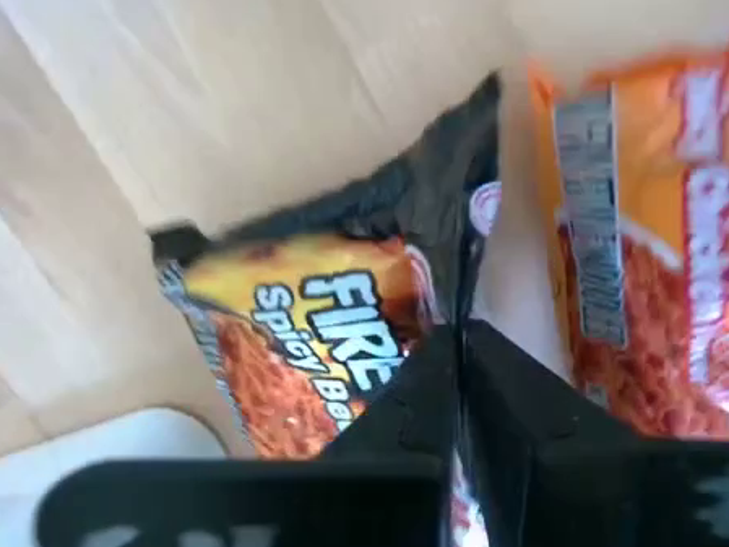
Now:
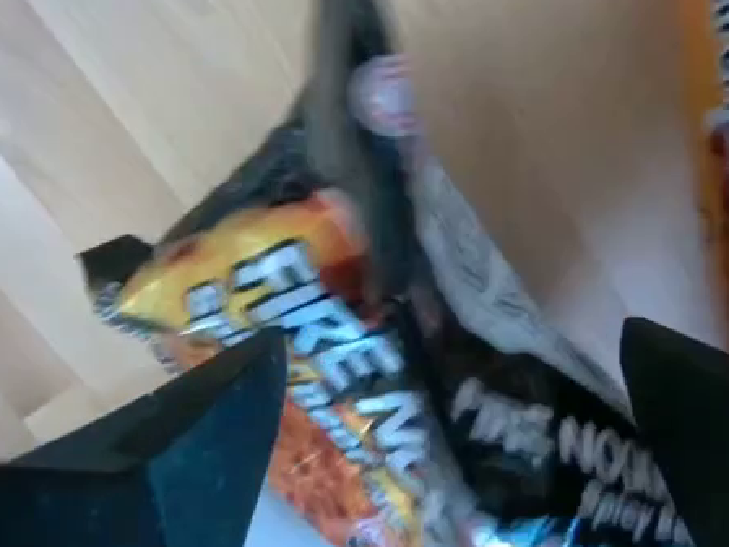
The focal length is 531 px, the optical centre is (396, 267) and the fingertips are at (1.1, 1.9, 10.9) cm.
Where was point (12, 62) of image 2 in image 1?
[11, 111]
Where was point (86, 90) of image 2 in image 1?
[79, 141]
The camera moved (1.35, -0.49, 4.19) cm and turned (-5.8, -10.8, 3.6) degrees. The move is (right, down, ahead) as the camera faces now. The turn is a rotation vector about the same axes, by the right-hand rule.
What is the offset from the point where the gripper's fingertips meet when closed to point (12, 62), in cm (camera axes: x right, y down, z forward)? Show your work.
Match in image 1: (11, 111)
Lens distortion: small
Without the rotation = (11, 111) rotated by (5.8, 10.8, -3.6) degrees = (128, 91)
Parallax in x = 128 − 12 = 116 px
Pixels from centre = 128 − 396 = -268 px
Depth = (focal length × move right − pixels from centre × move ahead) / parallax = (531 × 1.35 − (-268) × 4.19) / 116 = (716.85 − (-1122.92)) / 116 = 1839.77 / 116 = 15.9 cm
Right of the camera ≈ -11.7 cm
Down from the camera ≈ -6.2 cm
From the fingertips = (right, down, depth) − fingertips = (-11.7, -6.2, 15.9) − (1.1, 1.9, 10.9) = (-12.8, -8.1, 5.0) cm
Would the fingertips close on that exact spot? no
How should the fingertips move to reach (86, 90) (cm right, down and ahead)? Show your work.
Match in image 1: (79, 141)
Lens distortion: small
Without the rotation = (79, 141) rotated by (5.8, 10.8, -3.6) degrees = (188, 113)
Parallax in x = 188 − 86 = 102 px
Pixels from centre = 188 − 396 = -208 px
Depth = (focal length × move right − pixels from centre × move ahead) / parallax = (531 × 1.35 − (-208) × 4.19) / 102 = (716.85 − (-871.52)) / 102 = 1588.37 / 102 = 15.6 cm
Right of the camera = (x − centre x) × depth / focal length = (86 − 396) × 15.6 / 531 = -9.1 cm
Down from the camera = (y − centre y) × depth / focal length = (90 − 267) × 15.6 / 531 = -5.2 cm
From the fingertips = (right, down, depth) − fingertips = (-9.1, -5.2, 15.6) − (1.1, 1.9, 10.9) = (-10.2, -7.1, 4.7) cm
Would the fingertips close on that exact spot? no
